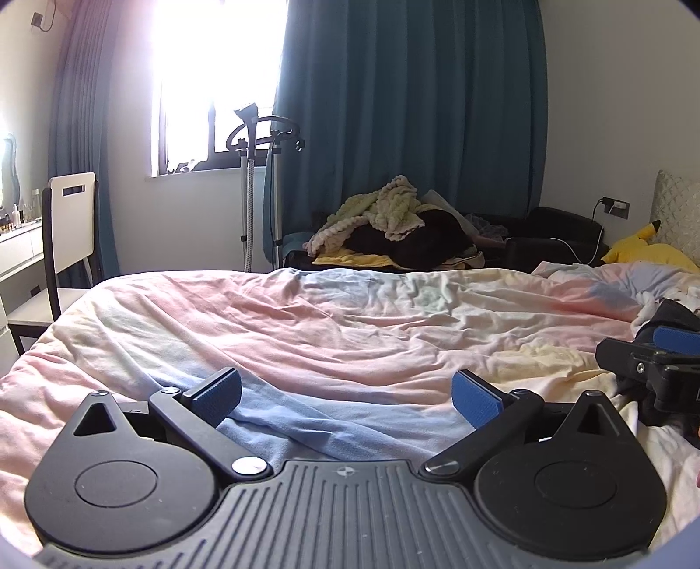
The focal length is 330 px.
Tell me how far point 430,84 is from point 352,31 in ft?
1.668

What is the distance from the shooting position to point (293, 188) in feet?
5.210

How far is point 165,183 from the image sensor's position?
5.040ft

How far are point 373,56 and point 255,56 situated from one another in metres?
0.641

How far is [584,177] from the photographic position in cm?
144.0

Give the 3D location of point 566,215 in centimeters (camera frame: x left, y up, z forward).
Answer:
(-128.0, 45.8, 155.8)

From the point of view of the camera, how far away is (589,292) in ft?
1.924

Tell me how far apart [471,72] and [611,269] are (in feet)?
4.614

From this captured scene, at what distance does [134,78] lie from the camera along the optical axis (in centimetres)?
125.7

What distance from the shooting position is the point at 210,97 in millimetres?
1467

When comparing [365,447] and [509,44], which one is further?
[509,44]

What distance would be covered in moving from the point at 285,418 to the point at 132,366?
0.220 metres

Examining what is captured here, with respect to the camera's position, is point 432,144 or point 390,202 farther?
point 432,144

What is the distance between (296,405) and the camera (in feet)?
1.079

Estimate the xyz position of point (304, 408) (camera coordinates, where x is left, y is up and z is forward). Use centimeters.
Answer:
(4.2, -11.8, 32.5)

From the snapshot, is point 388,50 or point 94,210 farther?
point 388,50

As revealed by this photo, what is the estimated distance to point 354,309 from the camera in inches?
22.74

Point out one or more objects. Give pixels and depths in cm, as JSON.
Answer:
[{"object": "bed", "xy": [350, 333], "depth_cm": 50.5}]
